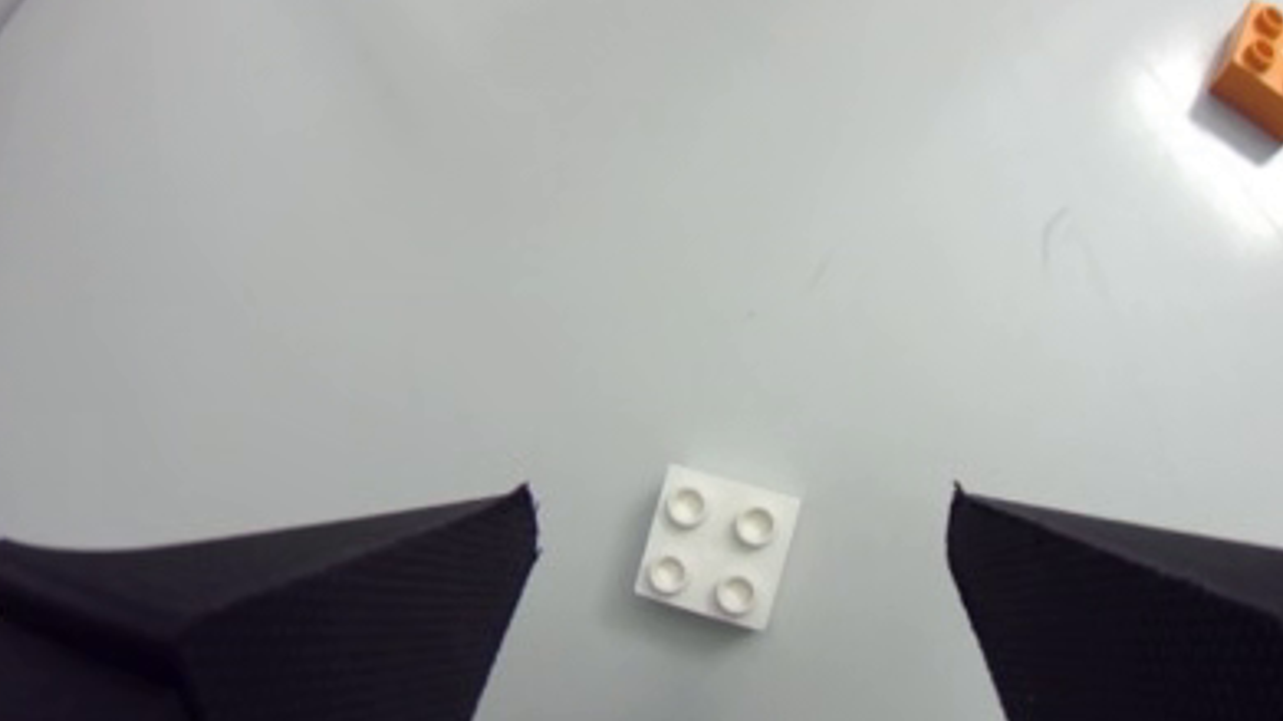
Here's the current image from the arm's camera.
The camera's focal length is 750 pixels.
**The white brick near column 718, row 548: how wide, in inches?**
1.3

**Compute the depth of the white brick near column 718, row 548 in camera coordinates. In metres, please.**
0.165

